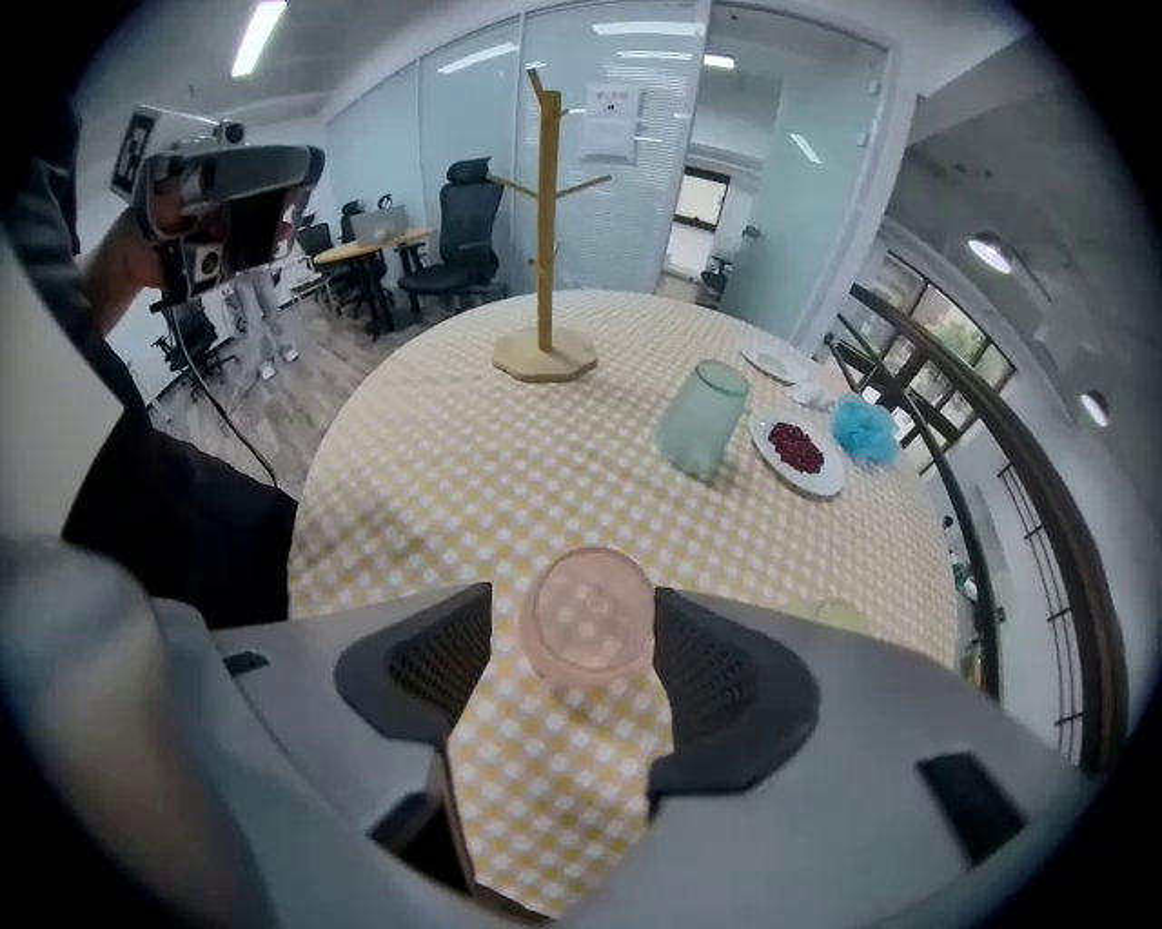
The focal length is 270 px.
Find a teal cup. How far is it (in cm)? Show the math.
Position in the image: (703, 420)
Opposite edges: (671, 401), (735, 433)
Apparent span = √((735 − 671)² + (433 − 401)²) = 72 px
Real span ≈ 6.9 cm
Depth = focal length × real span ÷ apparent span = 270 × 6.9 ÷ 72 = 25.9 cm
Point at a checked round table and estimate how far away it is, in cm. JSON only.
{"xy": [474, 474], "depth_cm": 25.0}
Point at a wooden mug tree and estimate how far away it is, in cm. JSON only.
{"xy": [541, 220], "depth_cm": 25.6}
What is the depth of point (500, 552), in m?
0.205
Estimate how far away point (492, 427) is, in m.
0.291
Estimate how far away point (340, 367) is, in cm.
161.2
